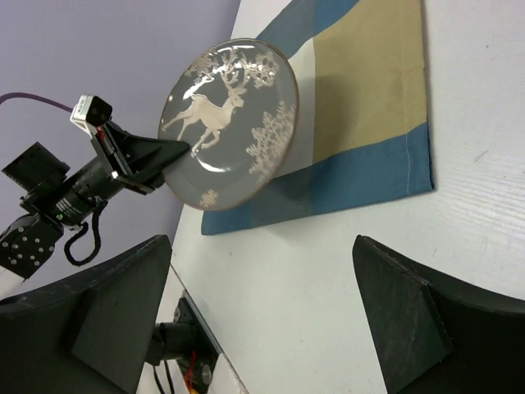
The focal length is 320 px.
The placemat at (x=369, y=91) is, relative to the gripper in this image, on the right.
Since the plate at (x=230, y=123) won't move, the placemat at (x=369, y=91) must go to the left in the image to meet it.
